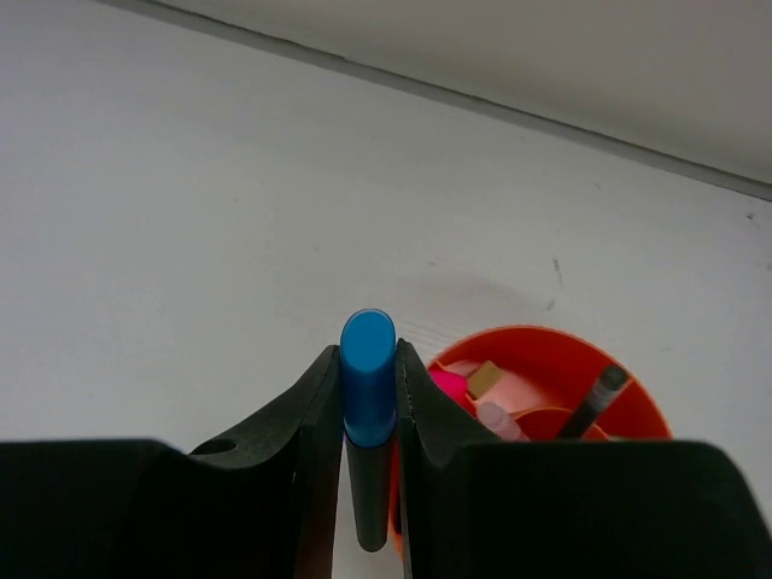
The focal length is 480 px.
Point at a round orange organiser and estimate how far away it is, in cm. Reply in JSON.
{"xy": [548, 367], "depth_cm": 27.6}
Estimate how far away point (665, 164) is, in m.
0.408
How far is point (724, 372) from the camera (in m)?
0.346
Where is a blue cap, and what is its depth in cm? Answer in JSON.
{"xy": [368, 338], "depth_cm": 13.4}
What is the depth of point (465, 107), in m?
0.415
